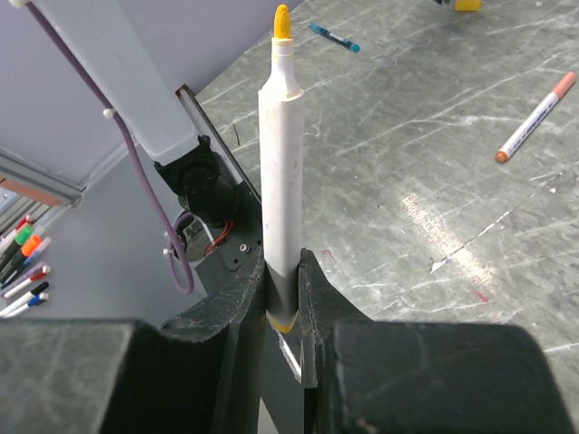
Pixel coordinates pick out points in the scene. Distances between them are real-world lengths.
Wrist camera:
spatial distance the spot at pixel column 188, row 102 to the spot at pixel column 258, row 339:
629 millimetres
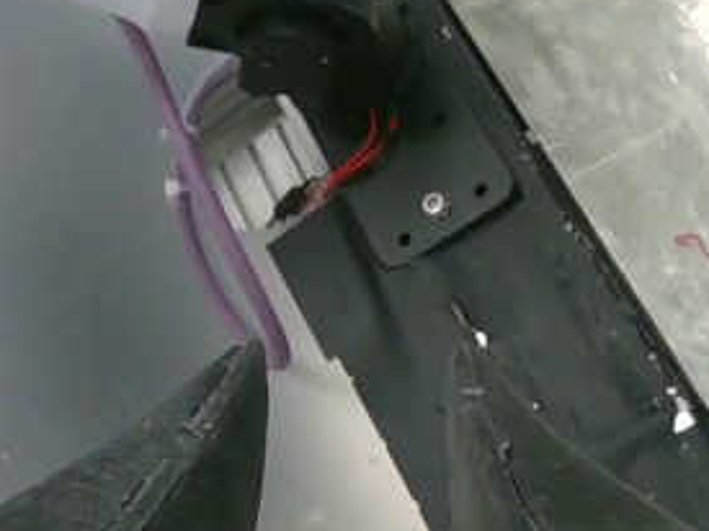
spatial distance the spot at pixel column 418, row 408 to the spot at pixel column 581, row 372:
71 millimetres
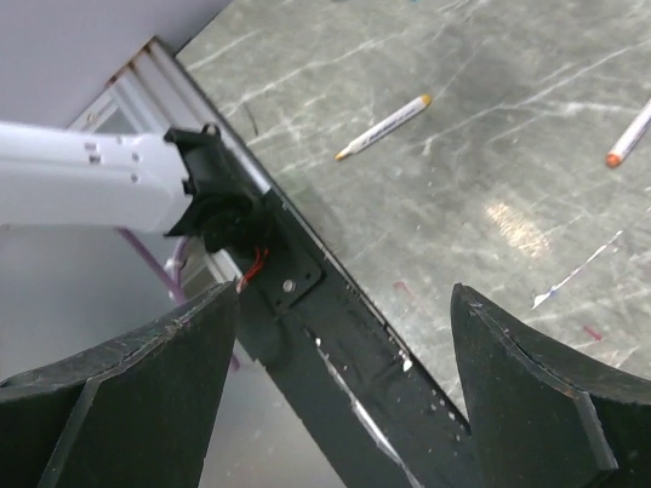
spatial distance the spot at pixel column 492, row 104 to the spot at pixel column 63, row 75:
504 millimetres
